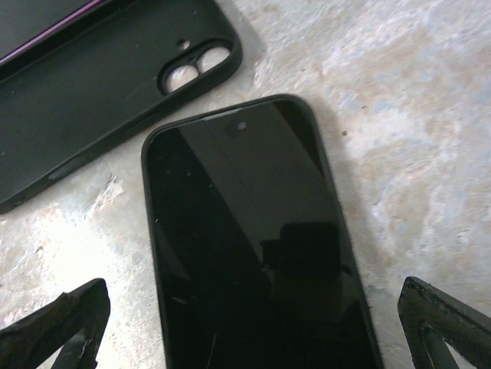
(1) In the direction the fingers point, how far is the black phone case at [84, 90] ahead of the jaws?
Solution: 8.3 cm
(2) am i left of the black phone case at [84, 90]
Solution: nope
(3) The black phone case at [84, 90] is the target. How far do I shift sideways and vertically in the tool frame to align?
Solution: left 8.5 cm / up 5.0 cm
